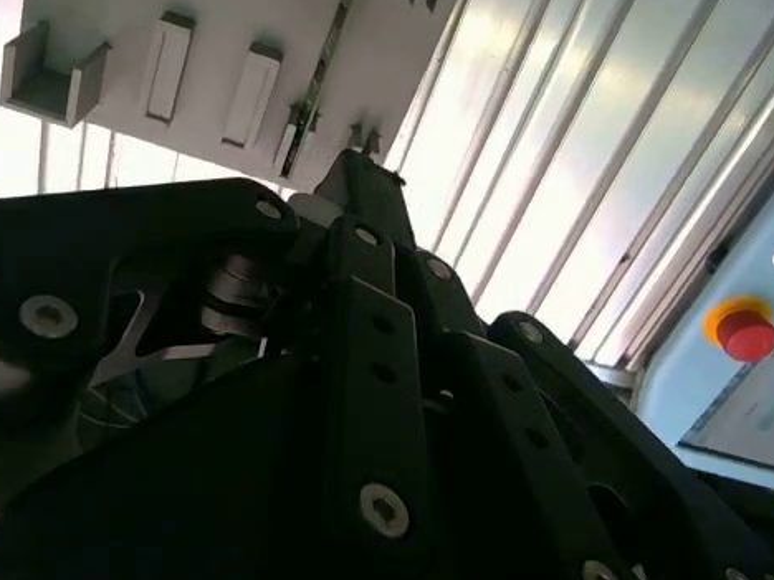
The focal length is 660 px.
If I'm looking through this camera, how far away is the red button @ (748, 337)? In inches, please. 14.4 inches
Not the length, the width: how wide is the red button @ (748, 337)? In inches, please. 1.2 inches
